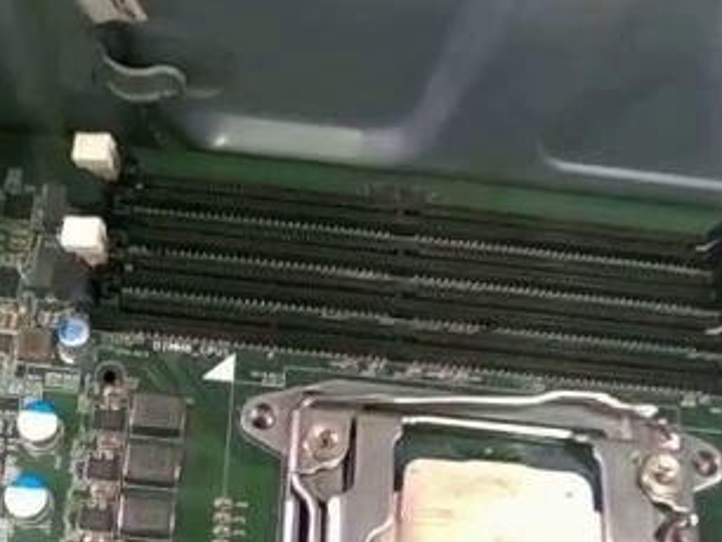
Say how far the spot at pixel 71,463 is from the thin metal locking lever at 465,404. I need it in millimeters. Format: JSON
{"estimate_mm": 82}
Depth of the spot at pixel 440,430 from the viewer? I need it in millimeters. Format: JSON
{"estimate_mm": 195}
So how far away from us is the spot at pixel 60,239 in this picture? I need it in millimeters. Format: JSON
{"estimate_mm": 199}
